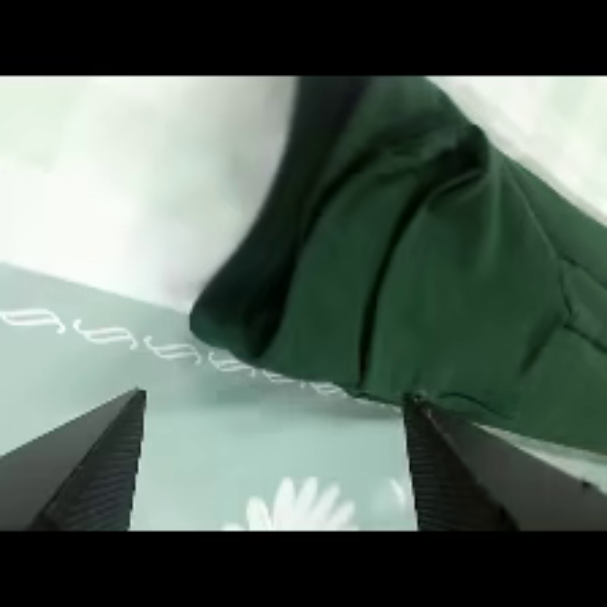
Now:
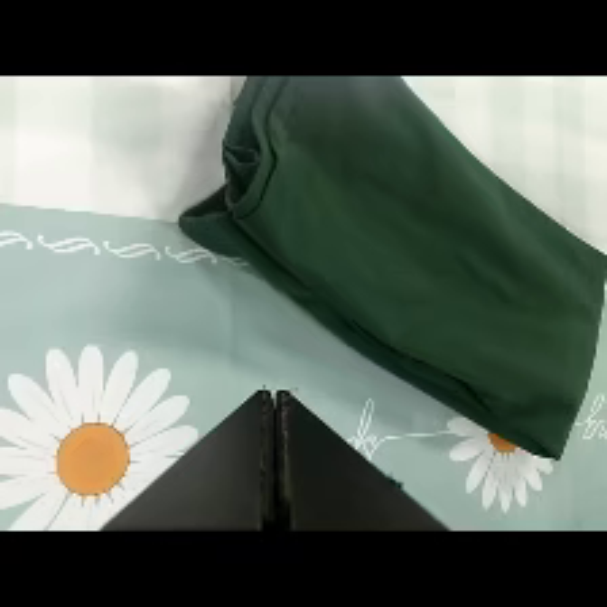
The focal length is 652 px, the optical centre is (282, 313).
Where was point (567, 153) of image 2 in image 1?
out of view
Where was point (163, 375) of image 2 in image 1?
[347, 506]
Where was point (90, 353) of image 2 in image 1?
[308, 484]
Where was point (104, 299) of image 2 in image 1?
[333, 439]
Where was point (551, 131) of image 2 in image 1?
out of view
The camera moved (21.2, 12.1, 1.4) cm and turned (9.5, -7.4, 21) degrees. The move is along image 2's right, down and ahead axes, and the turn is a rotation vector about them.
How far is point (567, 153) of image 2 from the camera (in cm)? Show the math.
Match in image 1: out of view, so can't triangulate
Depth by eye ≈ 58.5 cm
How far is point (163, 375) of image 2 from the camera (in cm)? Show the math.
Match in image 1: (347, 506)
Lens distortion: small
Corrected for the turn = (347, 506) rotated by (-9.5, 7.4, -21) degrees = (531, 579)
Shift in x = 531 - 163 = 368 px
Pixels from centre = 531 - 282 = 249 px
Depth = (focal length * move right - pixels from centre * move ahead) / shift = (652 * 21.2 - 249 * 1.4) / 368 = (13822.4 - 348.6) / 368 = 13473.8 / 368 = 36.6 cm
